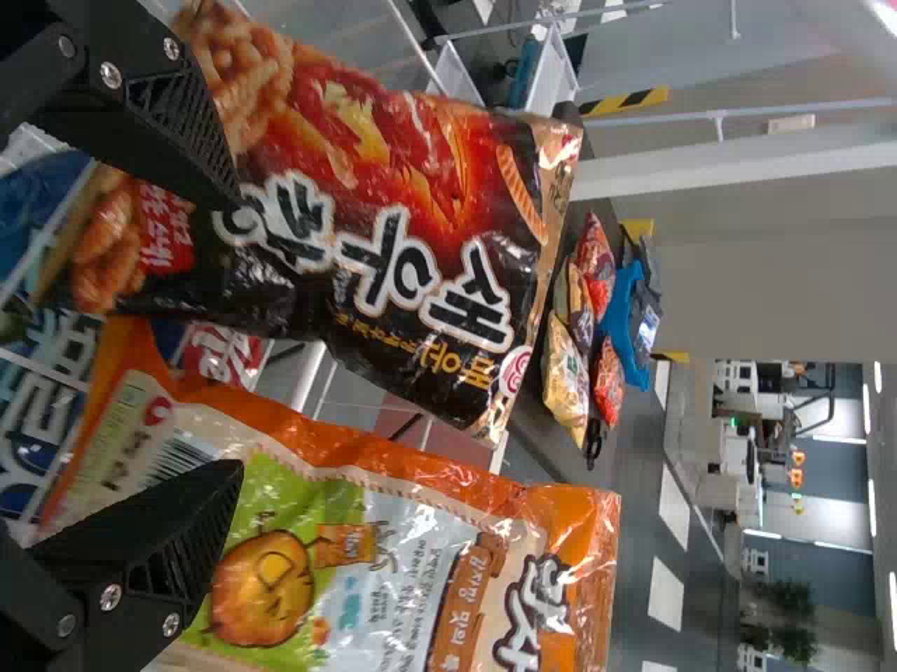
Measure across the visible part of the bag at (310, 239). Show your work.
True size ~ 12.0 cm
Opposite edges: (279, 337), (364, 74)
Size in the image = sqrt((364 - 279)**2 + (337 - 74)**2) = 276 px
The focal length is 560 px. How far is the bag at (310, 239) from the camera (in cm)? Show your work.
Depth = focal length * true size / size in the image = 560 * 12.0 / 276 = 24.3 cm
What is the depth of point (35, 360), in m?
0.262
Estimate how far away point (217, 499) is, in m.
0.134
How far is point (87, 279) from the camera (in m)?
0.213
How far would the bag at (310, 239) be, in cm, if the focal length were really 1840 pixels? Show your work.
Depth = focal length * true size / size in the image = 1840 * 12.0 / 276 = 80.0 cm
